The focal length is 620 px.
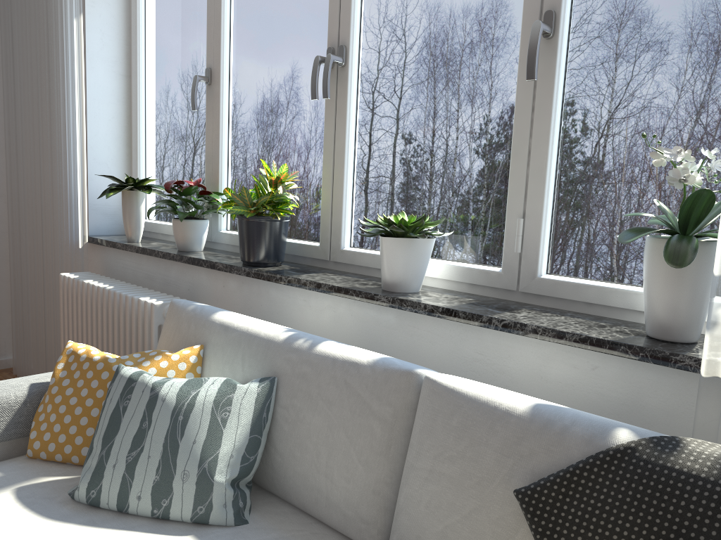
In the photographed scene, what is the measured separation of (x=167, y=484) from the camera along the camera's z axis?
4.63 feet

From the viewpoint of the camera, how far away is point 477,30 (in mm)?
1824

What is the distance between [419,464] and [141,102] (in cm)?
257

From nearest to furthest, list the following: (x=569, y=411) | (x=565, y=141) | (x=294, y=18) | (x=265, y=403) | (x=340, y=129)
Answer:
(x=569, y=411), (x=265, y=403), (x=565, y=141), (x=340, y=129), (x=294, y=18)

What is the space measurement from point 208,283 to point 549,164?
1.37 metres

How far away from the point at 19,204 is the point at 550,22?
3.11 meters

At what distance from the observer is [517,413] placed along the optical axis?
1.17 meters

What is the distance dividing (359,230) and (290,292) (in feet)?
1.10

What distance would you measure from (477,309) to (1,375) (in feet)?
11.0

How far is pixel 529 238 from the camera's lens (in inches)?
67.5

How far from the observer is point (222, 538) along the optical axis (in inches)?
53.2

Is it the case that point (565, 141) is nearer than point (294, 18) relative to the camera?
Yes

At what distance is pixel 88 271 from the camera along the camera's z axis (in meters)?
3.04

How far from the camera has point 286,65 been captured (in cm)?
241

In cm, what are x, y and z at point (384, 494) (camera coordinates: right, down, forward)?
(5, 46, 136)

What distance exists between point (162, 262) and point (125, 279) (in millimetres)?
352

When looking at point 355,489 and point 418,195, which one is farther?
point 418,195

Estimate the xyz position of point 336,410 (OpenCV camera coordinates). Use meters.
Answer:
(-0.05, 0.30, 1.43)

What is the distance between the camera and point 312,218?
2.37 m

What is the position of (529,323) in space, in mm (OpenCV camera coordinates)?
(400, 100, 1474)

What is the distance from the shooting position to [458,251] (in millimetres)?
1926

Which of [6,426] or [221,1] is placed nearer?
[6,426]

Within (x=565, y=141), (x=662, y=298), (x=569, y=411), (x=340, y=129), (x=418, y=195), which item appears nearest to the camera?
(x=569, y=411)
